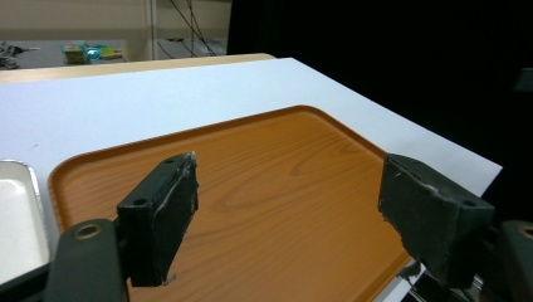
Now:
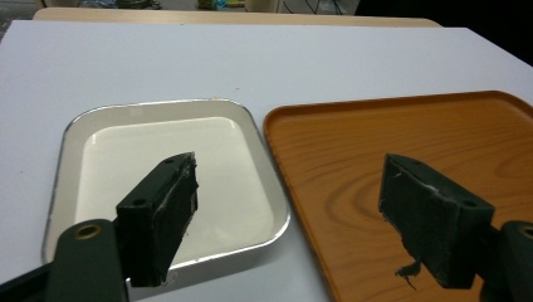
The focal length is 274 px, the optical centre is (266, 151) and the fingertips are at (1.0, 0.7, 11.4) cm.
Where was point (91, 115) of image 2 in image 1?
out of view
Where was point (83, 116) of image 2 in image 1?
out of view
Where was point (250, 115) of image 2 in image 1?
[30, 171]
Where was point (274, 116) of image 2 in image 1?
[67, 166]
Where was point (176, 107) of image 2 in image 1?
out of view
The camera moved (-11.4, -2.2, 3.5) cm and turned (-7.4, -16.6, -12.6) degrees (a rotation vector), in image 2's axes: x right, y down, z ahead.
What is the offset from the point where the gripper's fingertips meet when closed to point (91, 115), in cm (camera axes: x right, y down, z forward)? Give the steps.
In image 1: out of view, so can't triangulate
Depth by eye ≈ 23.0 cm
Right of the camera ≈ -14.9 cm
Down from the camera ≈ -3.1 cm
Offset = (right, down, depth) − fingertips = (-14.9, -3.1, 23.0) − (1.0, 0.7, 11.4) = (-15.9, -3.8, 11.6) cm
If I closed now, would that point be between the fingertips? no
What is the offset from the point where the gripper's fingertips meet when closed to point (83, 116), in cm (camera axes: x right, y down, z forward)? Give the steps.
In image 1: out of view, so can't triangulate
Depth by eye ≈ 22.5 cm
Right of the camera ≈ -15.2 cm
Down from the camera ≈ -2.9 cm
Offset = (right, down, depth) − fingertips = (-15.2, -2.9, 22.5) − (1.0, 0.7, 11.4) = (-16.2, -3.6, 11.1) cm
If I closed now, would that point be between the fingertips? no
